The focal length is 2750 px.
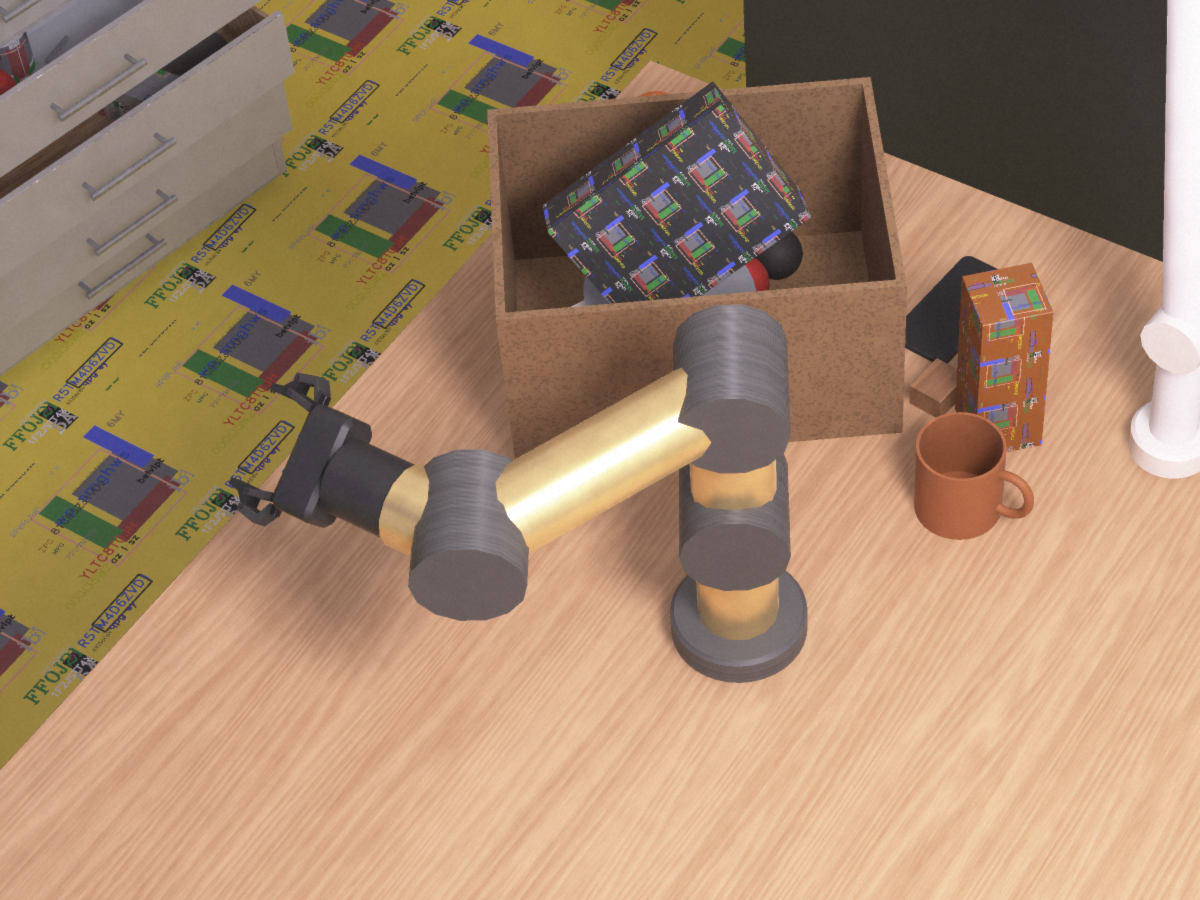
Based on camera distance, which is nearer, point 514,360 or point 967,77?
point 514,360

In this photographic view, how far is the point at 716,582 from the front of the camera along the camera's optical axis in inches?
100.08

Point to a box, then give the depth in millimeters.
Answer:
(1005,352), 2691 millimeters

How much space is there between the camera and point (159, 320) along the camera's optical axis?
427.6 centimetres

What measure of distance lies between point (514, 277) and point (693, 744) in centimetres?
62.2

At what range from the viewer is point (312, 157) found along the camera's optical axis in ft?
14.73

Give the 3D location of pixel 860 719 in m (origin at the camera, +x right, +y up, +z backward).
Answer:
(0.247, -0.256, -2.613)

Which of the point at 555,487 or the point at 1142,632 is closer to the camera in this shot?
the point at 555,487

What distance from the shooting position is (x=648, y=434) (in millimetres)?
2366

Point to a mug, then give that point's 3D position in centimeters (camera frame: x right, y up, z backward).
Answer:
(963, 477), at (36.8, -2.8, -278.9)

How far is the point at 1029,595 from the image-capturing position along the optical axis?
2.69 m

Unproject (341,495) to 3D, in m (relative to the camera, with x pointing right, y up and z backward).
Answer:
(-0.225, -0.040, -2.396)

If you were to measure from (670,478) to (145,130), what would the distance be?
1.48 m

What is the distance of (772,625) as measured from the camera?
2647 mm

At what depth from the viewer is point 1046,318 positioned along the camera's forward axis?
104.95 inches

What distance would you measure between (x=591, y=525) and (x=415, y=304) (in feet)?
5.03

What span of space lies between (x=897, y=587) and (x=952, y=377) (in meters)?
0.26

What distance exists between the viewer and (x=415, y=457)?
9.377 ft

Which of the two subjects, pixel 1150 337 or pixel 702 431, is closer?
pixel 702 431
